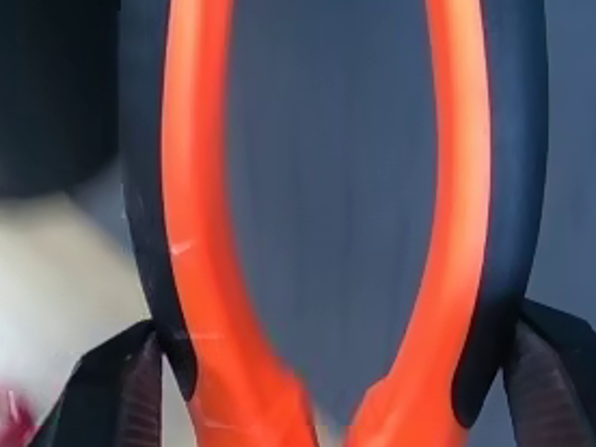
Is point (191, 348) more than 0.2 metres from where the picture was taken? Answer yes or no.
no

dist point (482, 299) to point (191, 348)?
Taking depth into account, point (482, 299) and point (191, 348) are 0.039 metres apart.

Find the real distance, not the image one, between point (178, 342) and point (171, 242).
Point (178, 342) and point (171, 242) are 0.013 metres apart.

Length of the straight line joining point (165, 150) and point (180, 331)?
The 3D distance between point (165, 150) and point (180, 331) comes to 0.025 metres.

